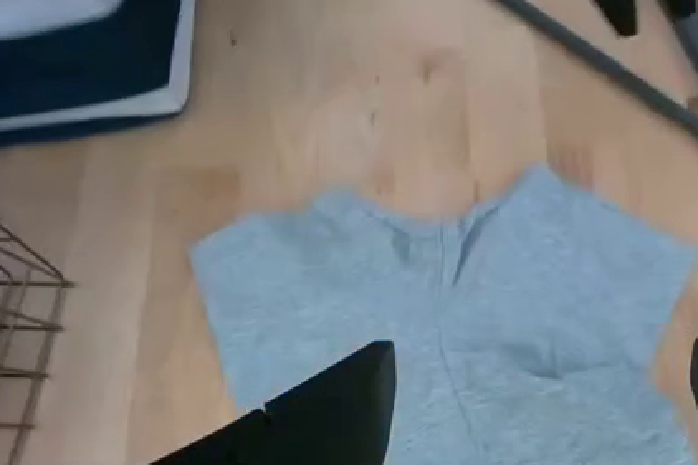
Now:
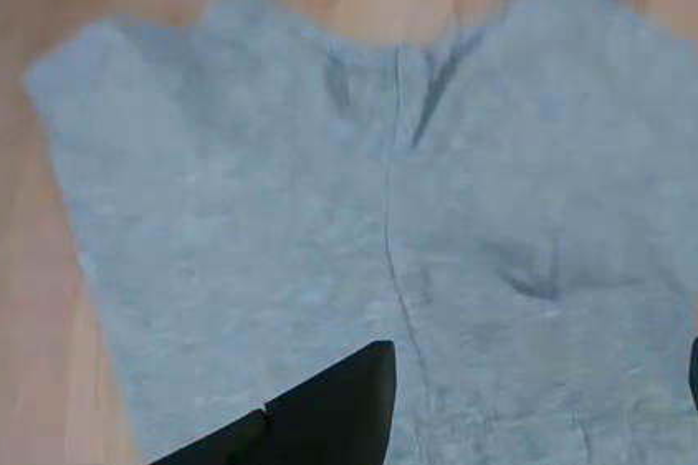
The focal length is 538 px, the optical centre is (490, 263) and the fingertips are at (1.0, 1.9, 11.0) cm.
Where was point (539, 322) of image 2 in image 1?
[547, 394]
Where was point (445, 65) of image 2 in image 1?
[470, 231]
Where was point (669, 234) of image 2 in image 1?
[623, 329]
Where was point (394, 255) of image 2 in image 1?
[447, 356]
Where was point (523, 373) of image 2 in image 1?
[540, 429]
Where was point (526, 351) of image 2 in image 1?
[541, 414]
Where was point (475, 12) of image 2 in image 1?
[487, 196]
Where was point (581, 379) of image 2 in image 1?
[578, 430]
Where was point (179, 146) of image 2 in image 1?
[296, 292]
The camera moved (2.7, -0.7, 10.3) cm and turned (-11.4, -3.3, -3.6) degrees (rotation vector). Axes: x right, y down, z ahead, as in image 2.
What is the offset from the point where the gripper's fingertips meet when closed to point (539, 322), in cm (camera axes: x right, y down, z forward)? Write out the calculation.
Same point in image 1: (547, 394)
Lens distortion: small
With the camera's turn undone = (547, 394) rotated by (11.4, 3.3, 3.6) degrees = (572, 289)
Parallax in x = 572 − 539 = 33 px
Pixels from centre = 572 − 490 = 82 px
Depth = (focal length × move right − pixels from centre × move ahead) / parallax = (538 × 2.7 − 82 × 10.3) / 33 = (1452.6 − 844.6) / 33 = 608 / 33 = 18.4 cm
Right of the camera = (x − centre x) × depth / focal length = (539 − 490) × 18.4 / 538 = 1.7 cm
Down from the camera = (y − centre y) × depth / focal length = (322 − 263) × 18.4 / 538 = 2.0 cm
Offset = (right, down, depth) − fingertips = (1.7, 2.0, 18.4) − (1.0, 1.9, 11.0) = (0.7, 0.1, 7.4) cm
Would the fingertips close on that exact spot? no
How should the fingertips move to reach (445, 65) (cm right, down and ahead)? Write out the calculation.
Same point in image 1: (470, 231)
Lens distortion: small
With the camera's turn undone = (470, 231) rotated by (11.4, 3.3, 3.6) degrees = (506, 121)
Parallax in x = 506 − 445 = 61 px
Pixels from centre = 506 − 490 = 16 px
Depth = (focal length × move right − pixels from centre × move ahead) / parallax = (538 × 2.7 − 16 × 10.3) / 61 = (1452.6 − 164.8) / 61 = 1287.8 / 61 = 21.1 cm
Right of the camera = (x − centre x) × depth / focal length = (445 − 490) × 21.1 / 538 = -1.8 cm
Down from the camera = (y − centre y) × depth / focal length = (65 − 263) × 21.1 / 538 = -7.8 cm
Offset = (right, down, depth) − fingertips = (-1.8, -7.8, 21.1) − (1.0, 1.9, 11.0) = (-2.8, -9.7, 10.1) cm
Would the fingertips close on that exact spot? no
